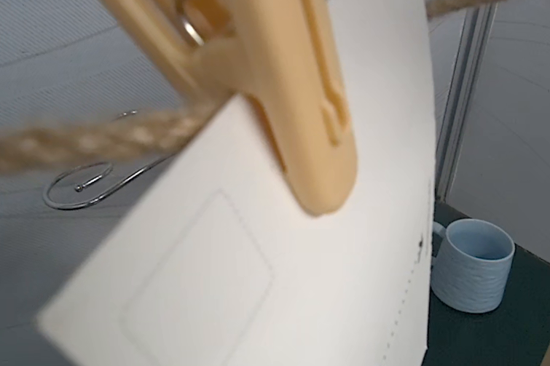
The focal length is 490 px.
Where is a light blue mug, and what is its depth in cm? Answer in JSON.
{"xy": [473, 262], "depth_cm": 63.1}
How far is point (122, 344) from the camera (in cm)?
5.1
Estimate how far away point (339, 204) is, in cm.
8.2
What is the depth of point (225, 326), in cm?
6.4
